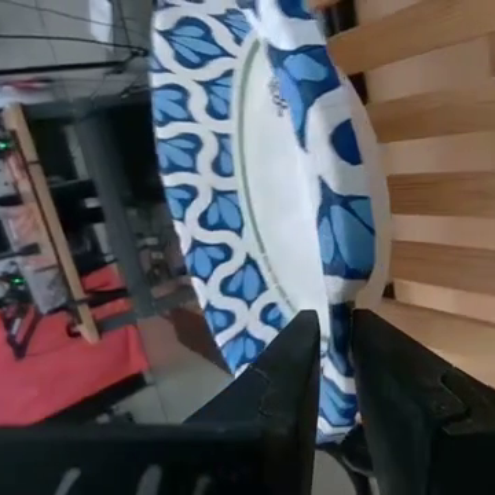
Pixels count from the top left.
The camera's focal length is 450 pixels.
Relative to the jaws, the side-to-side position of the blue-patterned dish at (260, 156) is 3.2 cm to the left.
Judging by the wrist camera, the tool tip reaches alignment with the blue-patterned dish by moving up.
The distance from the camera to the blue-patterned dish is 21.3 cm.
